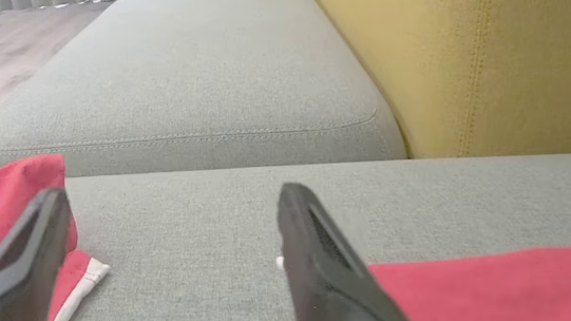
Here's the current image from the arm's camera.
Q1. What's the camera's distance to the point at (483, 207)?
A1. approx. 37.5 centimetres

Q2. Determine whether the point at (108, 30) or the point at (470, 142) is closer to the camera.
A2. the point at (470, 142)

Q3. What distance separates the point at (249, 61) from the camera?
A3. approx. 74.7 centimetres

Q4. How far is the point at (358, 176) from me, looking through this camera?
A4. approx. 42.5 centimetres

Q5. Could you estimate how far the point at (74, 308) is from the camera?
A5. approx. 26.9 centimetres

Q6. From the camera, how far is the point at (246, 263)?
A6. approx. 30.8 centimetres

